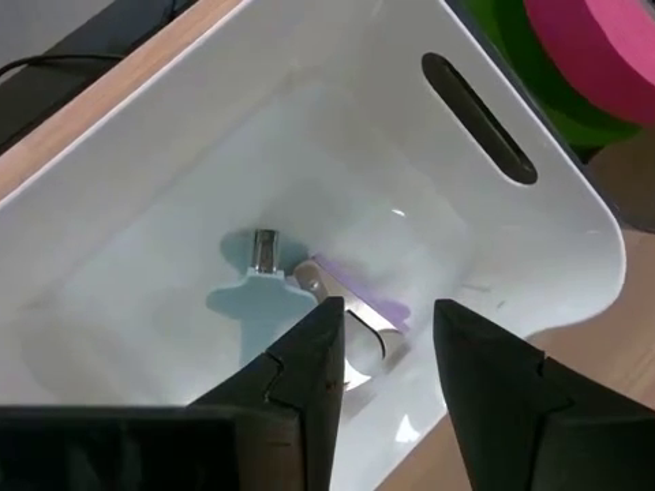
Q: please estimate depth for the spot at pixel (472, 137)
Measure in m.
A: About 0.158 m.
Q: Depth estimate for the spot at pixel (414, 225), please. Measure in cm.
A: About 20.8 cm.
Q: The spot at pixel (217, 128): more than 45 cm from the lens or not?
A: Nope.
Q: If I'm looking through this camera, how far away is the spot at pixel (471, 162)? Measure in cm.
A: About 17.1 cm.
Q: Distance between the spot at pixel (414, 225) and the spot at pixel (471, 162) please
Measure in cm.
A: About 4.6 cm.
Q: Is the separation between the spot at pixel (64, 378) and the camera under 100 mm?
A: Nope.
